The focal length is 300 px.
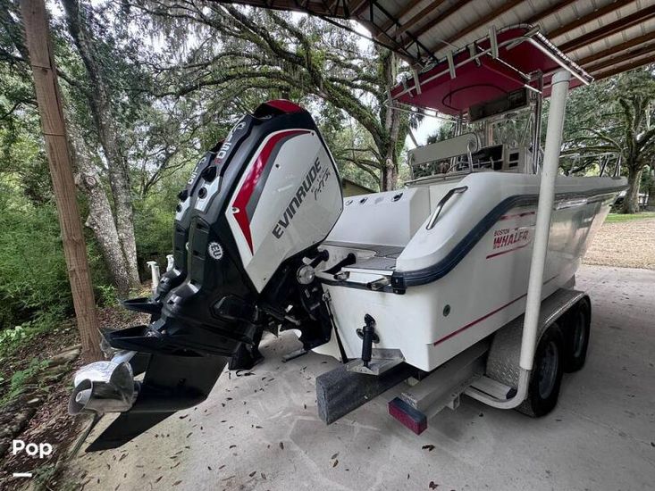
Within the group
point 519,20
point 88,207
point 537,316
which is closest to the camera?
point 537,316

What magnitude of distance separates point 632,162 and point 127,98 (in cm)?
1965

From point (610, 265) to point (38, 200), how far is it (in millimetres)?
11054

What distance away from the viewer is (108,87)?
4.89m

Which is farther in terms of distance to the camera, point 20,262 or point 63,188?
point 20,262

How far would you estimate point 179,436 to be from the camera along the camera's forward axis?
6.75 feet

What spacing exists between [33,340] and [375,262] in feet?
15.5

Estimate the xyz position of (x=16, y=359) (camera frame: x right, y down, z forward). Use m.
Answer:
(-3.59, 1.32, 3.47)

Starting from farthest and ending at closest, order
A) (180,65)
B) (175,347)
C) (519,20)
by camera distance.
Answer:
1. (180,65)
2. (519,20)
3. (175,347)

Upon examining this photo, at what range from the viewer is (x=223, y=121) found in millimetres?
7105

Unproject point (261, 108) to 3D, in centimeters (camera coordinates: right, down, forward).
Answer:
(-33, -68, 148)

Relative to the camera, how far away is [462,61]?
2.45 metres

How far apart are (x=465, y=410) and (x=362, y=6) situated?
12.5 feet

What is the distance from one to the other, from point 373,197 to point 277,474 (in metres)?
1.91

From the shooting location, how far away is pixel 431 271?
4.12 ft

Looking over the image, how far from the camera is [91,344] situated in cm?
217

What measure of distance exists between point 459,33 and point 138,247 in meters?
7.31

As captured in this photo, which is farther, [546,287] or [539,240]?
[546,287]

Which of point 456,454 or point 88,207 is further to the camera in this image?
point 88,207

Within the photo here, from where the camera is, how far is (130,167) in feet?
28.9

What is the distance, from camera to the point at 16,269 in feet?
13.1

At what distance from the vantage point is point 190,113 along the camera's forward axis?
6973mm

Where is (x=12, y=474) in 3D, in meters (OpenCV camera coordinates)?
(-1.92, 1.40, 1.84)
